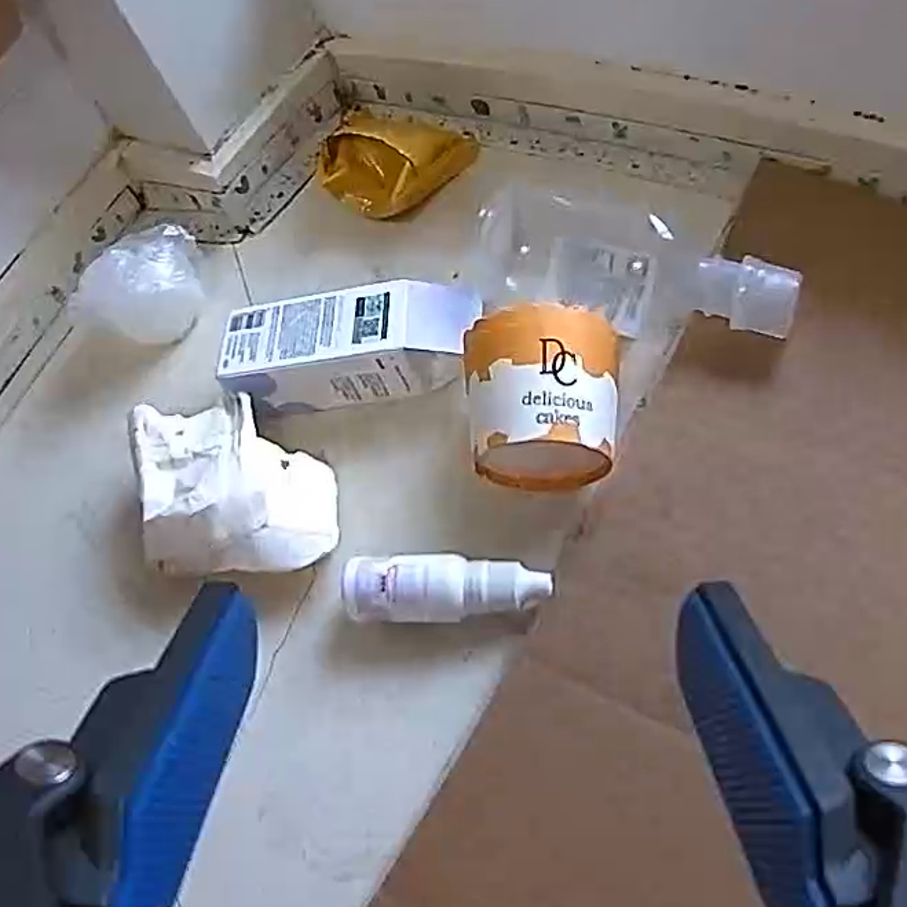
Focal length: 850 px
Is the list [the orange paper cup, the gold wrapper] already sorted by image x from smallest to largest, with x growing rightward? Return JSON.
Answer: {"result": "no"}
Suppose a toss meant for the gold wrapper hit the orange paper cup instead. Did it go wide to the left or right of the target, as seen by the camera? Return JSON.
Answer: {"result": "right"}
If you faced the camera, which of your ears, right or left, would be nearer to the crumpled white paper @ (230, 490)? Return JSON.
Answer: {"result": "right"}
